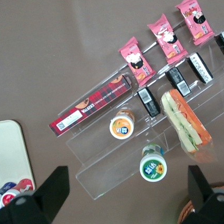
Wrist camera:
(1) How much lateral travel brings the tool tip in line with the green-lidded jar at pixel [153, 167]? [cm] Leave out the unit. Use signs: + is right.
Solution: 2.9
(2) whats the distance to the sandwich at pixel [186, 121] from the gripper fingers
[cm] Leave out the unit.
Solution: 27.6
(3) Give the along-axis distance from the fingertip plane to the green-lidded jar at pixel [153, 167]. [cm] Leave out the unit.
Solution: 24.1
